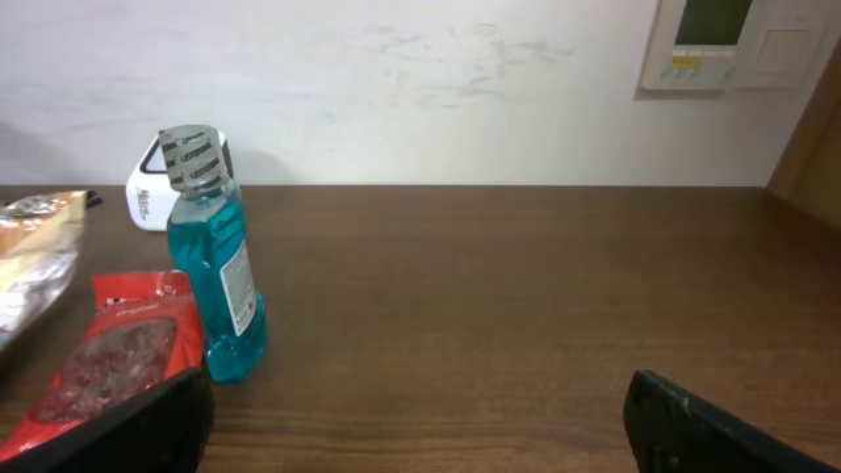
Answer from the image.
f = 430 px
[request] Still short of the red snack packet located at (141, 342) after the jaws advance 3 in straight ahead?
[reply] yes
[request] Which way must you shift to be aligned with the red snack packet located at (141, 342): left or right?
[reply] left
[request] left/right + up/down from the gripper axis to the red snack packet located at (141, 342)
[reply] 7.5 in to the left, 4.6 in down
